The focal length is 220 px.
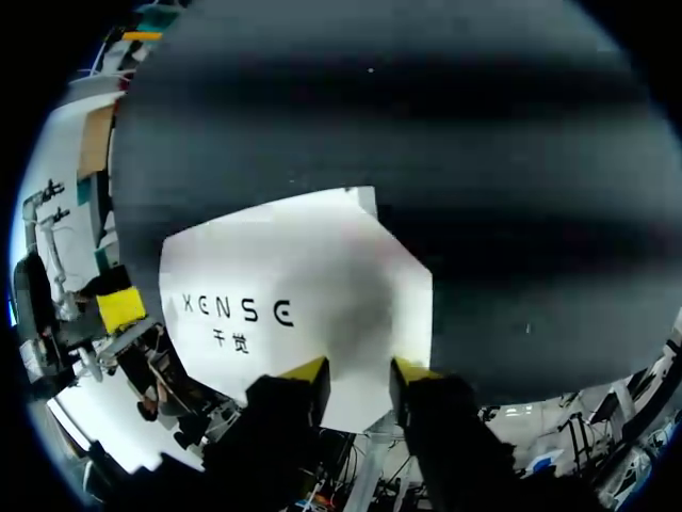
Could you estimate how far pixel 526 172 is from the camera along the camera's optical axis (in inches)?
3.68

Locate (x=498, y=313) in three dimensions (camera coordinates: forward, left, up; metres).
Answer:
(0.132, -0.099, -0.028)

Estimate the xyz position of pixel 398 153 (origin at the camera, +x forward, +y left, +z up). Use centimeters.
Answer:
(11.6, -2.4, 7.0)

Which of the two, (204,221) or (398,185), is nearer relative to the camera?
(398,185)

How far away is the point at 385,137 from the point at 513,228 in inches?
3.73

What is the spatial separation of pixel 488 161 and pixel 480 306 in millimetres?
94

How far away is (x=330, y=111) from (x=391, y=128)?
0.042 meters

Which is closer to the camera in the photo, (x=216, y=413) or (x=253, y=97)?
(x=253, y=97)

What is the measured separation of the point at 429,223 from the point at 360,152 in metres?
0.061

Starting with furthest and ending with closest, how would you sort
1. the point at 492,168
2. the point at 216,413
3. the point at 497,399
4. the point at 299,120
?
the point at 216,413
the point at 497,399
the point at 299,120
the point at 492,168

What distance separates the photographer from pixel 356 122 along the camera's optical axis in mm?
115

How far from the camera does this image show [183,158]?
169 mm

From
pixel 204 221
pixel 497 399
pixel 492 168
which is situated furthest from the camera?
pixel 204 221

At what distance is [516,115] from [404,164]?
82mm

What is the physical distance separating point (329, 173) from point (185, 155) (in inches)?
7.33

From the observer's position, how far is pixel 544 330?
4.83 inches

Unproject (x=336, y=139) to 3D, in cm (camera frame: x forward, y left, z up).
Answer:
(12.3, 1.3, 8.5)

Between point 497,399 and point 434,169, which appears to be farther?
point 497,399

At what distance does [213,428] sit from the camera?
219.0 cm

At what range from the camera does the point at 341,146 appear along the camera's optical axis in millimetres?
124

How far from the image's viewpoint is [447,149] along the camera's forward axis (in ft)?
0.349

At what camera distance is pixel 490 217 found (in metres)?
0.112

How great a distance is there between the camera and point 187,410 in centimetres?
133.1
